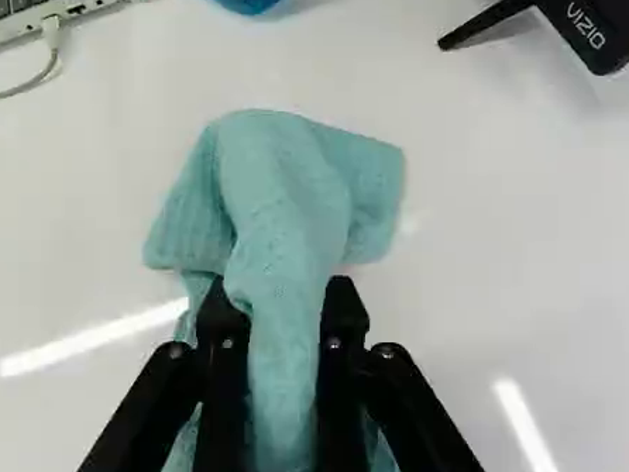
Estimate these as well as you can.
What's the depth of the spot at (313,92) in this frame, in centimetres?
approximately 24.8 cm

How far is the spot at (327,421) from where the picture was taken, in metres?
approximately 0.104 m

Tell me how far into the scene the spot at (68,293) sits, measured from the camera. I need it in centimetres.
approximately 20.2 cm

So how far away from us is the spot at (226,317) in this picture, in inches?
approximately 4.7 in

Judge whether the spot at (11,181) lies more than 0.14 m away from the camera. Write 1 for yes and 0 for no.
1

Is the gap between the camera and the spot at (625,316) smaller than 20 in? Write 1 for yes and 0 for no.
1

